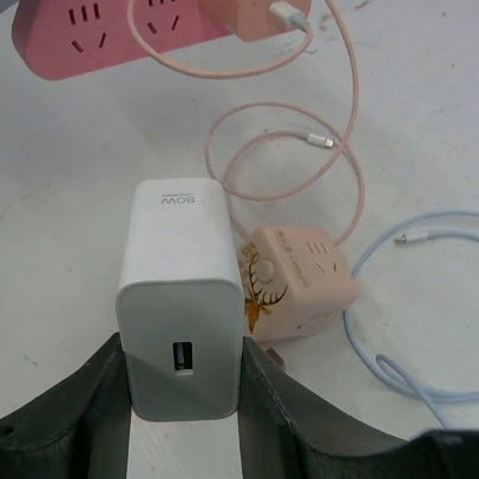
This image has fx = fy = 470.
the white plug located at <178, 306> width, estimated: 3 centimeters
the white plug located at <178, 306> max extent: 7 centimeters
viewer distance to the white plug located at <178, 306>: 11 centimeters
